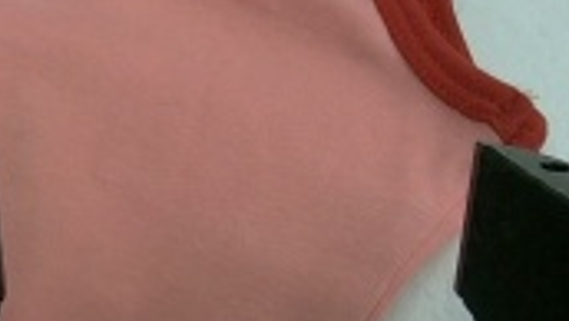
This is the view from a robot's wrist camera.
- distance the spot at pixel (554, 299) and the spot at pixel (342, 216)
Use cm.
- 6.4cm
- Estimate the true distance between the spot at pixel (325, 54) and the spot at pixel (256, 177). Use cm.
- 3.8cm
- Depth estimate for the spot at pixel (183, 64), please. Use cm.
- 16.8cm
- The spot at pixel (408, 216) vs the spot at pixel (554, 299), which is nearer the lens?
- the spot at pixel (554, 299)
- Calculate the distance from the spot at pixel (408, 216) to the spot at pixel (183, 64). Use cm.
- 6.1cm
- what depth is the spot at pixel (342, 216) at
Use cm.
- 14.9cm
